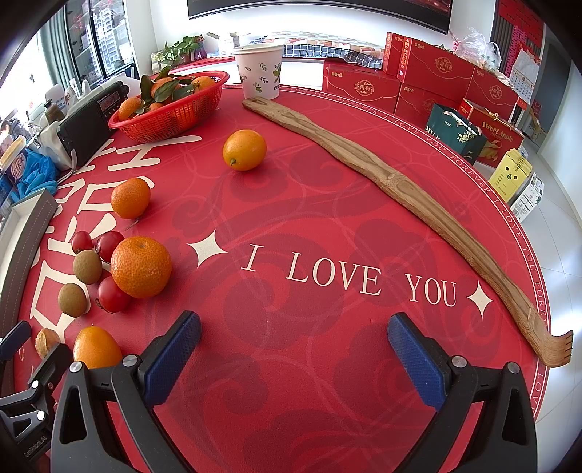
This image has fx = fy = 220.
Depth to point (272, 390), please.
95 millimetres
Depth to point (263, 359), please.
104 millimetres
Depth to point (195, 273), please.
129 millimetres
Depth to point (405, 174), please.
180 millimetres
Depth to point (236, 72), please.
1143 millimetres
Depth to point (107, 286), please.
100 millimetres
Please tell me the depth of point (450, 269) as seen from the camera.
129 millimetres
